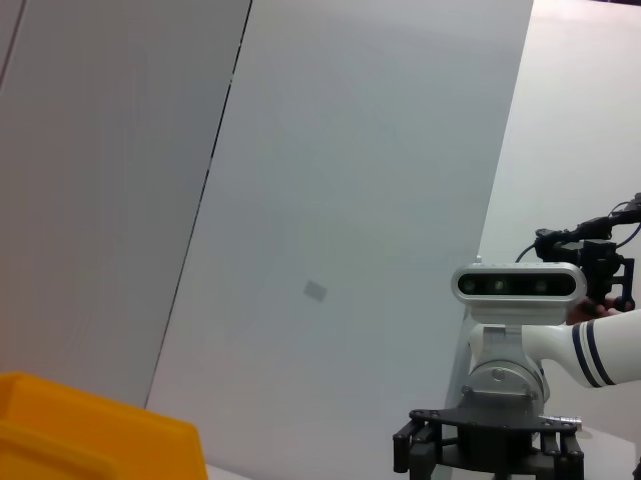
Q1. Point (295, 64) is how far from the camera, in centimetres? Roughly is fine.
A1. 93 centimetres from the camera.

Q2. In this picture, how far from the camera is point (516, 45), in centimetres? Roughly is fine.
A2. Close to 86 centimetres.

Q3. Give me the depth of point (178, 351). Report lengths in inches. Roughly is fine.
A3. 35 inches.

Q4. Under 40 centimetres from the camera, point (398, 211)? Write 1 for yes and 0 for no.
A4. 0

